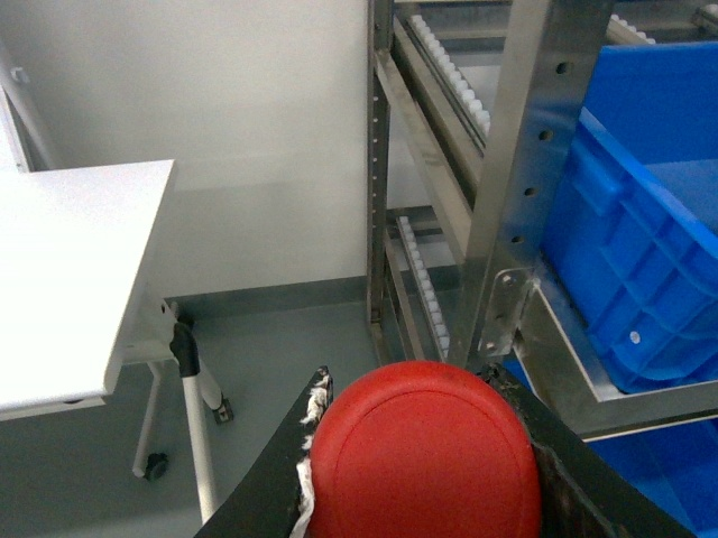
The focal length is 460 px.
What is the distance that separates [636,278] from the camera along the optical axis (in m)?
0.35

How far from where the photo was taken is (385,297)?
1.30 m

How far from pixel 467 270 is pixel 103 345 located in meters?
0.39

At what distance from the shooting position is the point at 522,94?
1.089 feet

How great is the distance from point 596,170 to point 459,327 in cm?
24.3

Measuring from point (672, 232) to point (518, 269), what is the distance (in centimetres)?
15.2

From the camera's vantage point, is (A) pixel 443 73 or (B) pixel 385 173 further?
(B) pixel 385 173

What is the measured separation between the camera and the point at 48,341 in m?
0.48

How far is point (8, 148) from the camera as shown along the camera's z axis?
74.4 cm

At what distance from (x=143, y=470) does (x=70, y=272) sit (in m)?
0.66

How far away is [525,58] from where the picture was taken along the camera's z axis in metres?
0.32

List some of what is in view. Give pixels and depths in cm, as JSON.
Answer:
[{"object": "blue box", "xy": [638, 257], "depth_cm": 34.2}, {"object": "red button", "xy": [424, 455], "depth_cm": 7.0}]

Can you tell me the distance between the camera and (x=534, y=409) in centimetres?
8.4

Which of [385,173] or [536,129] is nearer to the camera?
[536,129]

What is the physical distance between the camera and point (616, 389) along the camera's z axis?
38.1cm

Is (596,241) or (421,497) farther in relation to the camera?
(596,241)

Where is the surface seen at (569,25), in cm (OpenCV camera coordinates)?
(13.2, -17.2, 29.7)

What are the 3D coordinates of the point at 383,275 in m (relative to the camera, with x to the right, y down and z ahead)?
(0.036, -0.022, 1.221)
